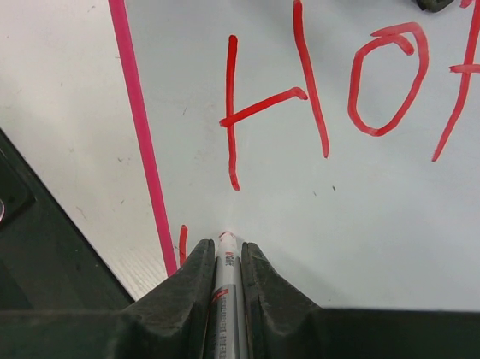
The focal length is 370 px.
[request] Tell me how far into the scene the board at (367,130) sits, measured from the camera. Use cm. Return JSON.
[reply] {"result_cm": 15.6}
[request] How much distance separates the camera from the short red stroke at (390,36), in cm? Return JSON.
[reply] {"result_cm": 13.9}
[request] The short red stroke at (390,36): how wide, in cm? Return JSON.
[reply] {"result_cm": 2.9}
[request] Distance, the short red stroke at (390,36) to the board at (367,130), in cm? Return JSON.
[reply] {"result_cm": 3.7}
